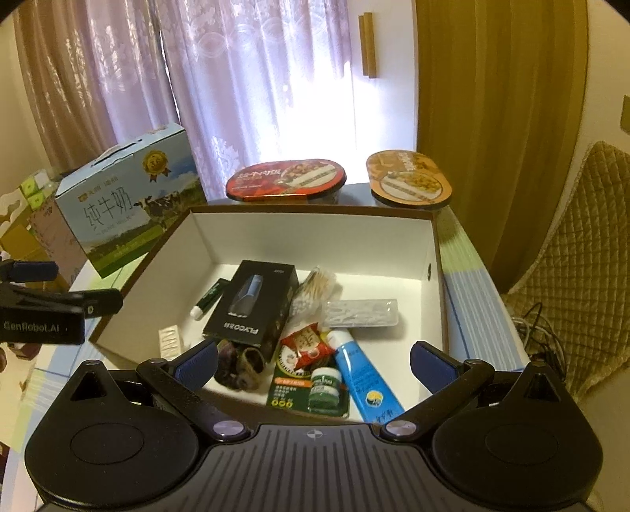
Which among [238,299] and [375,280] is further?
[375,280]

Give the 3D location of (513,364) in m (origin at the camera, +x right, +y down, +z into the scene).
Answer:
(0.247, 0.113, 0.289)

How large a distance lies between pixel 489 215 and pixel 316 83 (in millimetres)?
948

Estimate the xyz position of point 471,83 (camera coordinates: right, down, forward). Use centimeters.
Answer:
(32.5, -38.9, 44.6)

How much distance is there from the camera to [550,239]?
0.619 m

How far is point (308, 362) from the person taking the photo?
0.309m

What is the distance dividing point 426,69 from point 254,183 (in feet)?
1.316

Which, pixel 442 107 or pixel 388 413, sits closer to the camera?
pixel 388 413

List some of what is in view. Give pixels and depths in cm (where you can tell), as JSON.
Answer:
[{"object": "dark green tube", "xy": [207, 297], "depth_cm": 41.4}, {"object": "quilted chair", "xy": [583, 252]}, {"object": "blue milk carton", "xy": [122, 216], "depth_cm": 45.9}, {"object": "red snack packet", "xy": [305, 345], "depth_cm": 31.8}, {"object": "green bottle", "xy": [325, 388], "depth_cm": 28.1}, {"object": "red-lidded meal tub", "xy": [286, 181], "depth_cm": 46.8}]

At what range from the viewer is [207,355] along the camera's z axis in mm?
111

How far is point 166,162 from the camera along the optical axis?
46.1cm

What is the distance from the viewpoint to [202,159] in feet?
4.405

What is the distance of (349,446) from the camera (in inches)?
2.05

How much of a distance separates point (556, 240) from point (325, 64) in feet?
3.678

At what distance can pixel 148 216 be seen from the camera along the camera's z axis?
495 millimetres

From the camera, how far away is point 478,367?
8.1cm

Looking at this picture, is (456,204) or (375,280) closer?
(375,280)

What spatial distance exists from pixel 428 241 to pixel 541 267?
0.605m
